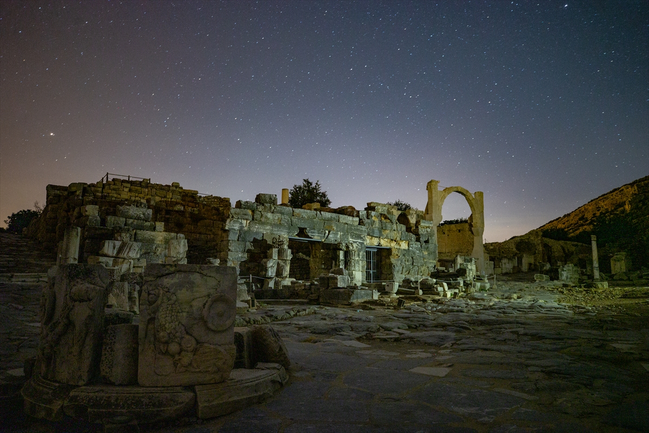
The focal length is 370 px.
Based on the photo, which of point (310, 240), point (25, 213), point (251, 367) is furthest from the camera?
point (25, 213)

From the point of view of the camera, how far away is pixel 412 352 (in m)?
4.93

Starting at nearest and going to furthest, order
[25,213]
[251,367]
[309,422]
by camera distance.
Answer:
[309,422]
[251,367]
[25,213]

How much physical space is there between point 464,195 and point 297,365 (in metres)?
27.0

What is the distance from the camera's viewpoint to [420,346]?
211 inches

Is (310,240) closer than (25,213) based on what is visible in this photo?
Yes

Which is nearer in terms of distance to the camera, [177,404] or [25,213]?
[177,404]

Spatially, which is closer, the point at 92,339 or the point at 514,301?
the point at 92,339

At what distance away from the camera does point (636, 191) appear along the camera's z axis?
4803 cm

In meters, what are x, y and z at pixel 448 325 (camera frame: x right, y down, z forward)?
(2.36, 2.06, 6.99)

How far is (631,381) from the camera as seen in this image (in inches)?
137

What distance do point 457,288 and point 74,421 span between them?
48.5ft

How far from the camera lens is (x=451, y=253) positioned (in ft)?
118

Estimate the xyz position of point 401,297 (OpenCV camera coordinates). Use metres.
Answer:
(2.68, 2.81, 12.77)

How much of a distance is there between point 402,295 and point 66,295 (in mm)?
11996

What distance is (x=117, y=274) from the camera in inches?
298

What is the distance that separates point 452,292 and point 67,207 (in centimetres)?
1596

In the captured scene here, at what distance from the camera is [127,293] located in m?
6.76

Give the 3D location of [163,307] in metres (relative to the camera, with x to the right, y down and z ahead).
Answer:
(-1.30, 0.73, 2.97)

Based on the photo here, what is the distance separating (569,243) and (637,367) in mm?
36270

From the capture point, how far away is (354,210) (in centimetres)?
1733

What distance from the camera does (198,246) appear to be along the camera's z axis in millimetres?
17031

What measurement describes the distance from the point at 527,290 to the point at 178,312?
713 inches
